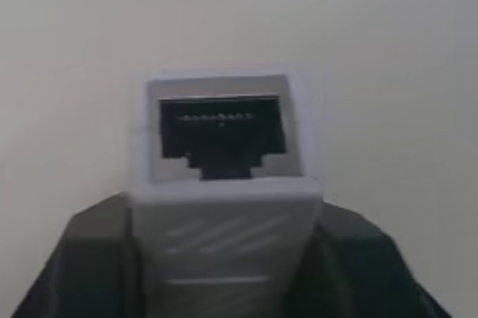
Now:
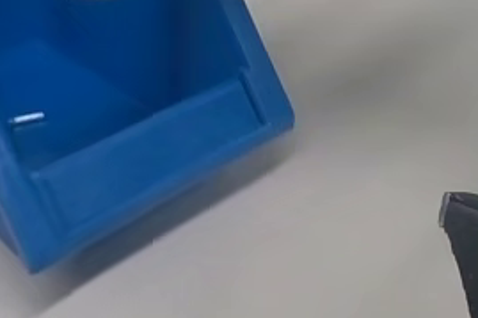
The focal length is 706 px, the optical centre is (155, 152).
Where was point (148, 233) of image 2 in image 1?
out of view
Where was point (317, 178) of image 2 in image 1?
out of view
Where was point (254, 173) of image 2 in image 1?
out of view
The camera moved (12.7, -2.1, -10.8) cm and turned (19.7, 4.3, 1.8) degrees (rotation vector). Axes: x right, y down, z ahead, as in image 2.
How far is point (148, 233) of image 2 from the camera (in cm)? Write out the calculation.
In image 1: out of view, so can't triangulate
Depth ~ 26.1 cm
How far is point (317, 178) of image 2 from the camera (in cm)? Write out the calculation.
In image 1: out of view, so can't triangulate
Depth ~ 28.7 cm
